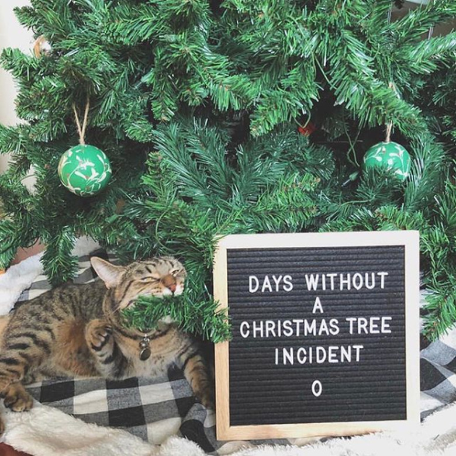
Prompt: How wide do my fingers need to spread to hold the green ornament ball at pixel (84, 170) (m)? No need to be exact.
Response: I'd estimate 0.07 m.

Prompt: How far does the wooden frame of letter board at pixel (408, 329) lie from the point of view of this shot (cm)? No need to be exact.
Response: It's roughly 97 cm from the lens.

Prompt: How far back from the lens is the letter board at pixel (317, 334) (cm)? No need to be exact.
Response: Looks like 97 cm.

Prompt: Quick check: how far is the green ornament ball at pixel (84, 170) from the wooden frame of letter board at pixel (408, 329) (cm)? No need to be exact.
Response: I'd say 46 cm.

